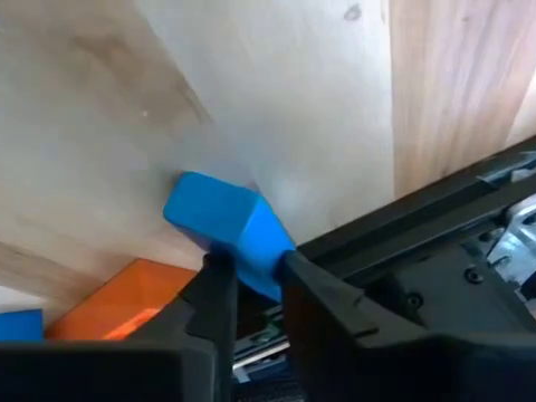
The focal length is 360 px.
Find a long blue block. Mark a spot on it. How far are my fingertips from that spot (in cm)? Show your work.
Where the fingertips would meet: pixel (260, 265), depth ≈ 10.9 cm
Long blue block: pixel (222, 213), depth ≈ 8.8 cm
Ahead = object depth − fingertip depth = 8.8 − 10.9 = -2.1 cm
Right of the fingertips ≈ -1.1 cm
Down from the fingertips ≈ -1.6 cm
Total distance = √(ahead² + right² + down²) = √((-2.1)² + (-1.1)² + (-1.6)²) = 2.9 cm
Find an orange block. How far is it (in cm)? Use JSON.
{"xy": [143, 288], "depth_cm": 11.6}
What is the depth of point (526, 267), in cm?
14.7
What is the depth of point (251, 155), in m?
0.094
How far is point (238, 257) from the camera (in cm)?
9.2
